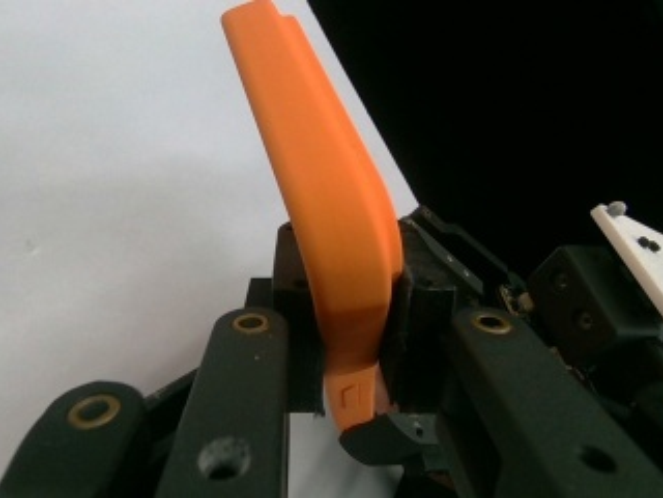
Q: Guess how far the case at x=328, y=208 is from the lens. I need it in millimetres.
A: It's 76 mm away.
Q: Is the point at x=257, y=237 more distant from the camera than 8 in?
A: yes
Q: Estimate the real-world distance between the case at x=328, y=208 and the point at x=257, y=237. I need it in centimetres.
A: Around 22.0 cm, point to point.
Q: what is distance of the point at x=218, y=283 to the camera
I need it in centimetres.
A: That's 25.2 cm.
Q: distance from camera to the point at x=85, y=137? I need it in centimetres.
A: 21.5 cm or so.
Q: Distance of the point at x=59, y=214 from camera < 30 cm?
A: yes
